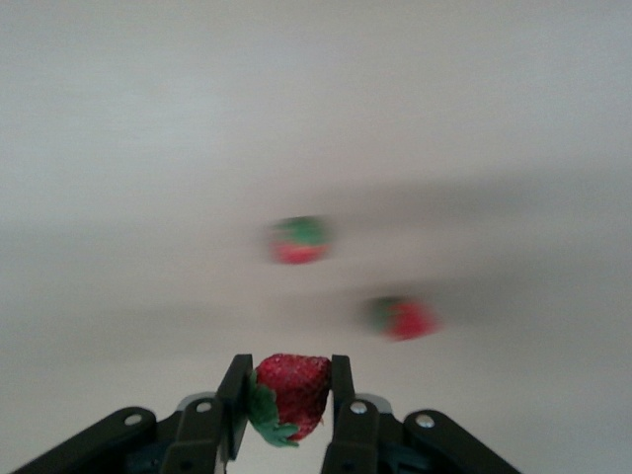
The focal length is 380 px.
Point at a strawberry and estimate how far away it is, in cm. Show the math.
Position in the image: (288, 390)
Endpoints: (284, 445), (292, 355)
Size in the image = √((292 − 284)² + (445 − 355)²) = 90 px
Real size ≈ 3.1 cm
Distance from the camera = focal length × real size ÷ size in the image = 380 × 3.1 ÷ 90 = 13.1 cm
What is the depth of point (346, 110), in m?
0.258
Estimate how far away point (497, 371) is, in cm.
30.3
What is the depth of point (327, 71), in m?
0.253
